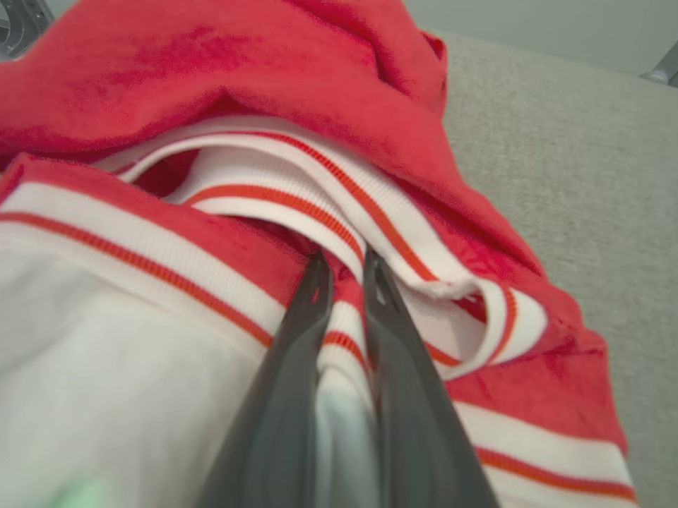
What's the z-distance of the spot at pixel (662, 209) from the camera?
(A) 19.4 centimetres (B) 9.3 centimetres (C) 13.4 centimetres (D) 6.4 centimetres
(C) 13.4 centimetres
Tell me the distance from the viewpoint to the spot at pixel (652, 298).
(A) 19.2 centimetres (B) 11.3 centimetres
(B) 11.3 centimetres
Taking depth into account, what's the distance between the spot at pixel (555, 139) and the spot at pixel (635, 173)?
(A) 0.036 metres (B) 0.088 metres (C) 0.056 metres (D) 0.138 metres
(A) 0.036 metres
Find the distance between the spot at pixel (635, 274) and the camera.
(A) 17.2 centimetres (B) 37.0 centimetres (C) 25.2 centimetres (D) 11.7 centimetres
(D) 11.7 centimetres
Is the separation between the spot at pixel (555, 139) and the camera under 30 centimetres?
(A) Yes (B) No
(A) Yes
